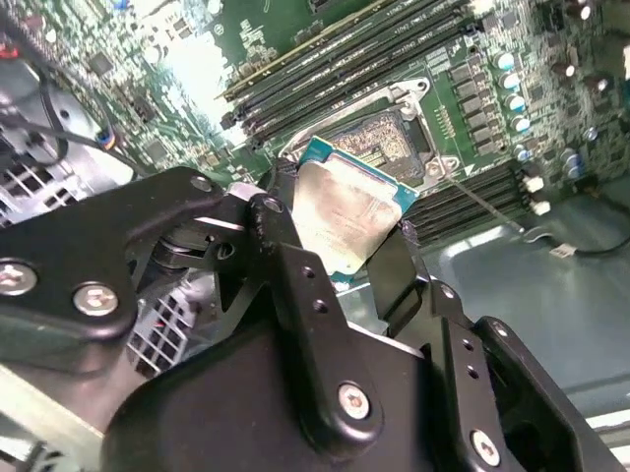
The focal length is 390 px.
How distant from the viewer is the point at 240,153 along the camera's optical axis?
259 millimetres

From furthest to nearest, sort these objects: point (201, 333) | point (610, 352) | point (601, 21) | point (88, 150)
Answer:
point (201, 333), point (88, 150), point (601, 21), point (610, 352)

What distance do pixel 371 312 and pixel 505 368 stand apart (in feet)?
0.607

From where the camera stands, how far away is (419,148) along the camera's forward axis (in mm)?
249

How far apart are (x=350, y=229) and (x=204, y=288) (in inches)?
9.38

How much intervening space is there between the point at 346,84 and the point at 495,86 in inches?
3.47

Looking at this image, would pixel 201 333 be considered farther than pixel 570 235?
Yes

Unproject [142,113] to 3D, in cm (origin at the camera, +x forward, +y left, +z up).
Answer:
(24.5, 10.8, 7.6)

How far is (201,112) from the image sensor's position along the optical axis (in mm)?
244

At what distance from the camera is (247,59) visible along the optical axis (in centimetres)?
22.5

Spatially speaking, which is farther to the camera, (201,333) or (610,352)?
(201,333)

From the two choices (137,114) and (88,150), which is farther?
(88,150)

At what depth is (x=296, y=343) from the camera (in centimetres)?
6.9

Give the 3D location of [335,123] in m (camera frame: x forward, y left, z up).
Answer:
(0.243, -0.014, 0.069)

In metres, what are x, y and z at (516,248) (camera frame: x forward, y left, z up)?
(0.265, -0.139, -0.010)

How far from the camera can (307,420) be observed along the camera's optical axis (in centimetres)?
6.0

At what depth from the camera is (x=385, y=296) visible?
0.135m

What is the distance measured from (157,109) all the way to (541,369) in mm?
241

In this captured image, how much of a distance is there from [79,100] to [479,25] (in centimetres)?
23.7

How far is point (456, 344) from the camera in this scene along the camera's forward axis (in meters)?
0.091

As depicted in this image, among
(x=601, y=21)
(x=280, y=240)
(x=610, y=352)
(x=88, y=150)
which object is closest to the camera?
(x=280, y=240)

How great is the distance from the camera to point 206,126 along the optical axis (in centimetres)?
24.9

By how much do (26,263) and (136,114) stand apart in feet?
0.704
